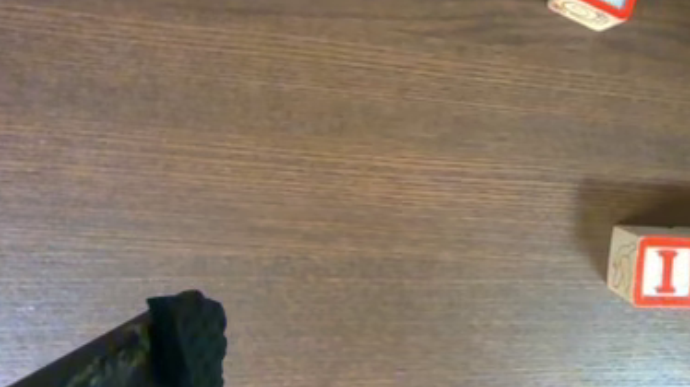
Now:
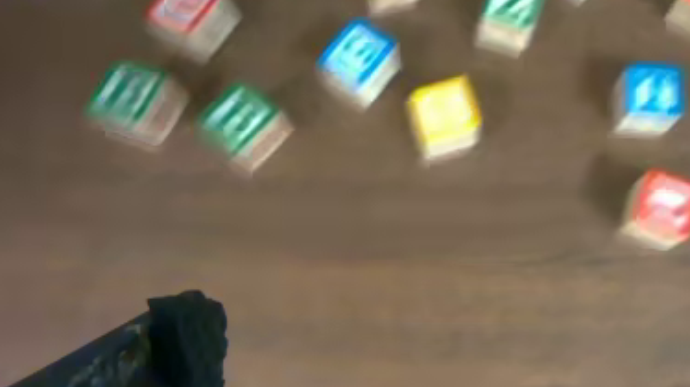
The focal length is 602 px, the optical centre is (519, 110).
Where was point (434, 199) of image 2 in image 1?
out of view
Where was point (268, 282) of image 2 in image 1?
[95, 34]
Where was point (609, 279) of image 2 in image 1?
[528, 59]
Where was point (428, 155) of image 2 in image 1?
out of view
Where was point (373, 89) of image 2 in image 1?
out of view
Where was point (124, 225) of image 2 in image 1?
out of view
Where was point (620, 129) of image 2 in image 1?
out of view
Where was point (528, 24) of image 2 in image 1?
out of view
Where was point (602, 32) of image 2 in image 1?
out of view
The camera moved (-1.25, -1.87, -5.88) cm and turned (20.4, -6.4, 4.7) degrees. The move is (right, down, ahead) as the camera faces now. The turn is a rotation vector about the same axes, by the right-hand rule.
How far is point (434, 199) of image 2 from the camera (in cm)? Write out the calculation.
Same point in image 1: out of view, so can't triangulate
Depth by eye ≈ 33.6 cm
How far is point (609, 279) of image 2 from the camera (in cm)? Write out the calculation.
Same point in image 1: (528, 59)
Lens distortion: small
Corrected for the turn = (528, 59) rotated by (-20.4, 6.4, -4.7) degrees = (603, 275)
Disparity in x = 603 - 609 = -6 px, too small to triangulate
Depth by eye ≈ 32.9 cm
